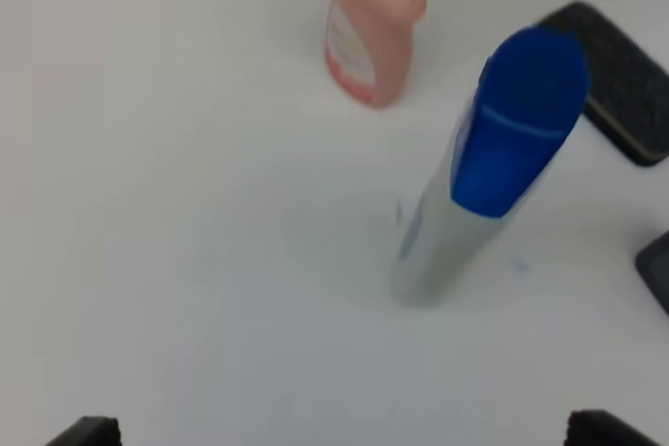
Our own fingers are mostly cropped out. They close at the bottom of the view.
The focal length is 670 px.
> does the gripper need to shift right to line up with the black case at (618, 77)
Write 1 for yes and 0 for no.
1
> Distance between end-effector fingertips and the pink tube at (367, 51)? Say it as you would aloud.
two hundred seventy millimetres
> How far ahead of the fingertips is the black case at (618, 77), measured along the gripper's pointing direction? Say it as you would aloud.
two hundred ninety-six millimetres
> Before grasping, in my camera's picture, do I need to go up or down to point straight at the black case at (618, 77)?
up
